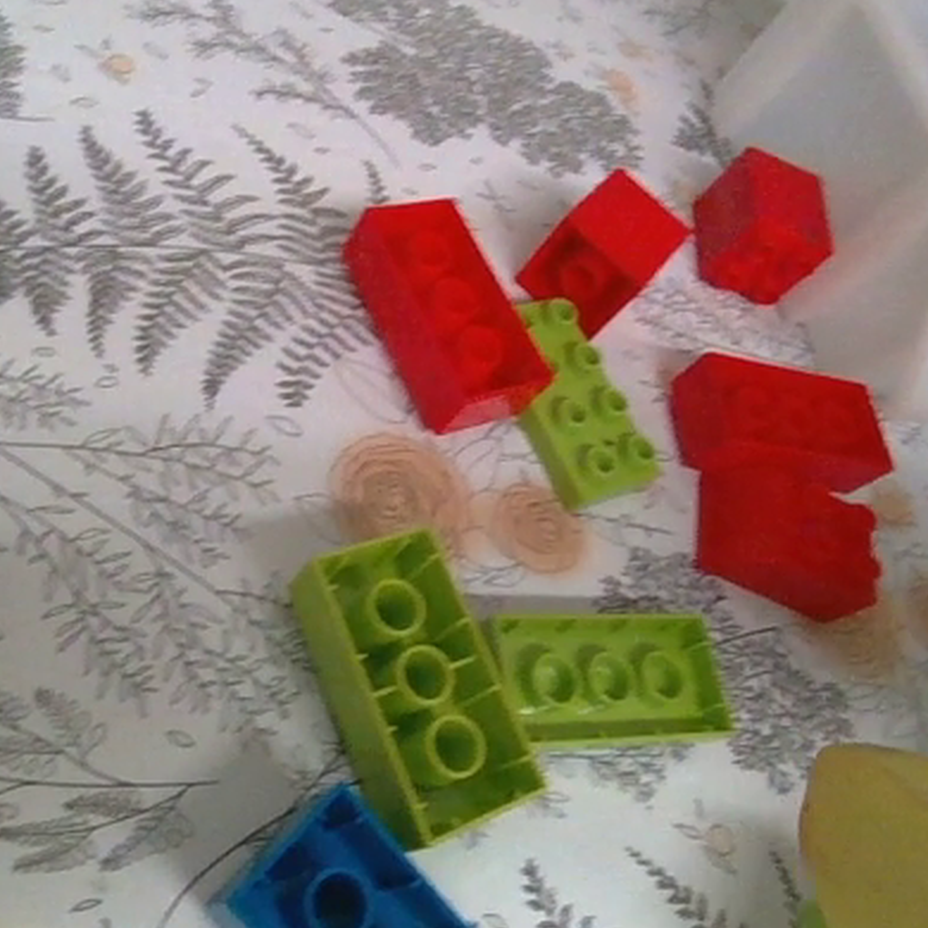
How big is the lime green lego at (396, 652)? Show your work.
True span ≈ 6.3 cm
Opposite edges: (352, 549), (470, 822)
Span in pixels = √((470 - 352)² + (822 - 549)²) = 297 px
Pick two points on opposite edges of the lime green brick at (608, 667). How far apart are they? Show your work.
True span ≈ 3.1 cm
Opposite edges: (607, 614), (610, 743)
Span in pixels = √((610 - 607)² + (743 - 614)²) = 129 px
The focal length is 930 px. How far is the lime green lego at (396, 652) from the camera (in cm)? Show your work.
Distance from the camera = focal length · true span / span in pixels = 930 · 6.3 / 297 = 19.7 cm
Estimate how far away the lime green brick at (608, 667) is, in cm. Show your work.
Distance from the camera = focal length · true span / span in pixels = 930 · 3.1 / 129 = 22.3 cm
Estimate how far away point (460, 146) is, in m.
0.319
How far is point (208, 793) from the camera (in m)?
0.194
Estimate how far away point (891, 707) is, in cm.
26.9
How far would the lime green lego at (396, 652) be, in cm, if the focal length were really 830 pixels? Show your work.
Distance from the camera = focal length · true span / span in pixels = 830 · 6.3 / 297 = 17.6 cm
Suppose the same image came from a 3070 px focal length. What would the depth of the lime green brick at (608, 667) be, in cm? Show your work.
Distance from the camera = focal length · true span / span in pixels = 3070 · 3.1 / 129 = 73.8 cm
